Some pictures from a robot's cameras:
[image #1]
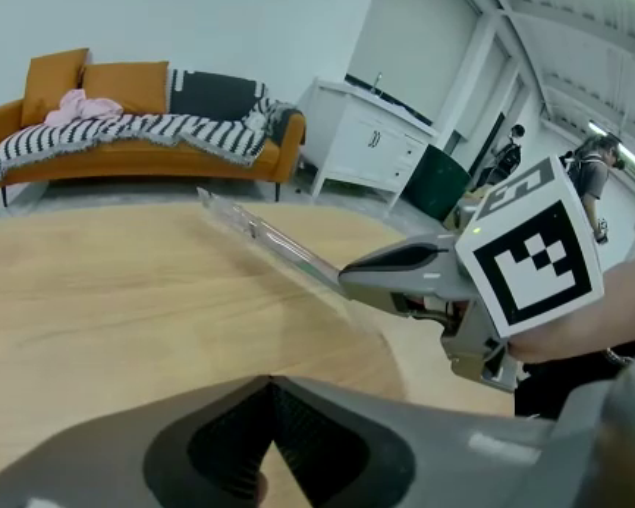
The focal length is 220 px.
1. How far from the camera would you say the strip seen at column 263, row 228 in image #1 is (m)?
Roughly 0.250 m.
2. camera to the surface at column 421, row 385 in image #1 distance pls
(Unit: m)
Roughly 0.226 m.
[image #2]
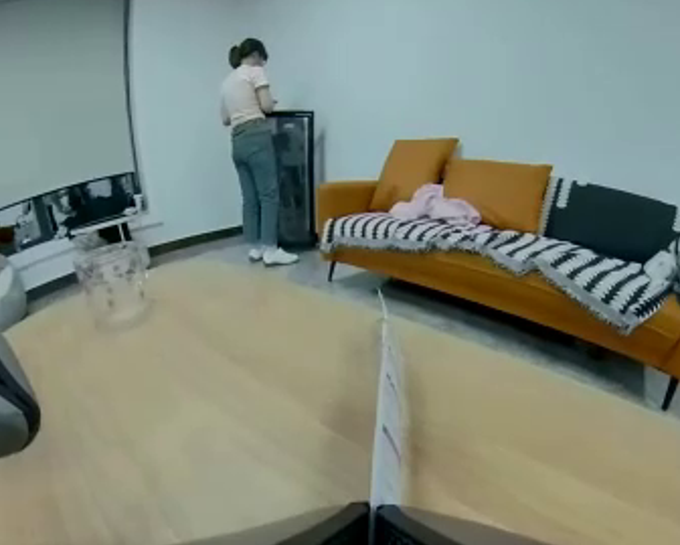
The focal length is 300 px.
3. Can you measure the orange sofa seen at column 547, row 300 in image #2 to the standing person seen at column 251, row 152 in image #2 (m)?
Roughly 1.868 m.
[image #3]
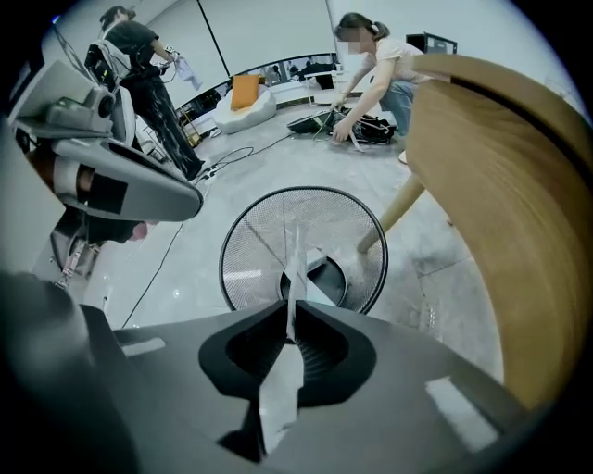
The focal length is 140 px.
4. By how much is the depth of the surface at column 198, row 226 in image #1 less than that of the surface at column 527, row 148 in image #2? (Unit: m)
1.110 m.
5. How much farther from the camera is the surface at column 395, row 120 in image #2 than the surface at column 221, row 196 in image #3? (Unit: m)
1.145 m.
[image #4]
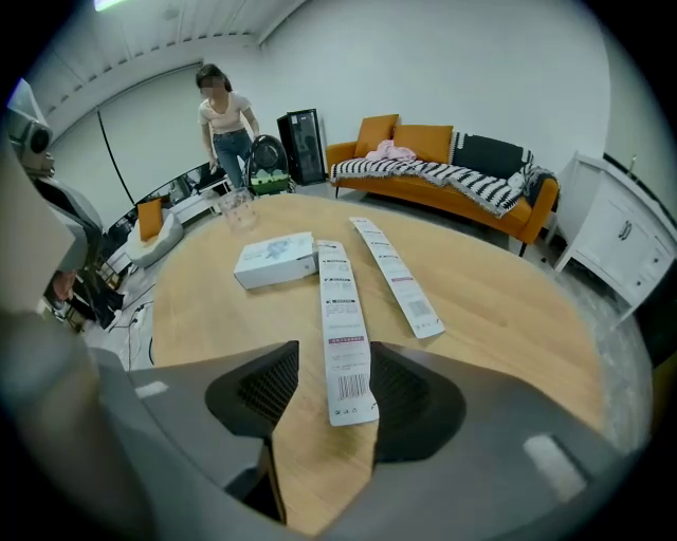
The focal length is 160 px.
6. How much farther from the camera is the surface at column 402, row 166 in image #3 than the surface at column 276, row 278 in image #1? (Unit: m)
0.334 m.
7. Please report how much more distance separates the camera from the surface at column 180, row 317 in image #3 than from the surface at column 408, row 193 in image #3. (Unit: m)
Roughly 0.222 m.
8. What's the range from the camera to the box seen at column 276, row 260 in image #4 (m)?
Roughly 0.202 m.
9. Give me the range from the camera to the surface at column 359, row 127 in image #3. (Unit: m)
Roughly 0.711 m.
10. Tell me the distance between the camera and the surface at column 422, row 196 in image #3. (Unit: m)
Roughly 0.476 m.
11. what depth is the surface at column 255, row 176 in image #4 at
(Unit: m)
Roughly 1.058 m.
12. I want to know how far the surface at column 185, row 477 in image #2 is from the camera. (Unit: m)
Roughly 0.147 m.
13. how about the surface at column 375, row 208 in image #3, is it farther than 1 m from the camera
No.
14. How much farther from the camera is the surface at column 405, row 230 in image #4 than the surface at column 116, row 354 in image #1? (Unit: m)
0.148 m.
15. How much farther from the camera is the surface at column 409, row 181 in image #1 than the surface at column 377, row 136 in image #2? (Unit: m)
0.460 m.
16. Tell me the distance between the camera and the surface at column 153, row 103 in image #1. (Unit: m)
Roughly 0.902 m.
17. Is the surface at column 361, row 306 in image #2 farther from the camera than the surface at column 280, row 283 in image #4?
Yes.
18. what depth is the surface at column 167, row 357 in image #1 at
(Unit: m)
Roughly 0.142 m.
